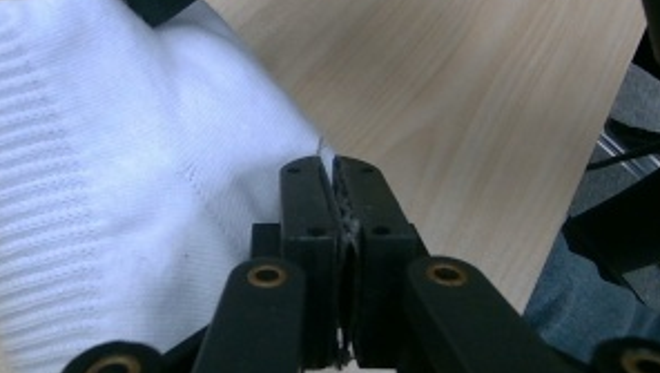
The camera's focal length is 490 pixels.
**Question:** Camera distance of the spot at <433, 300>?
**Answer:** 6.5 centimeters.

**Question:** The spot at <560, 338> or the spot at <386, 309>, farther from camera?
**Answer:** The spot at <560, 338>.

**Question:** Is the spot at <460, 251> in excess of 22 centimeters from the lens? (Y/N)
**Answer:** N.

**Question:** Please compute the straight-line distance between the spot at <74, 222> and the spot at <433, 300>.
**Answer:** 5.5 centimeters.

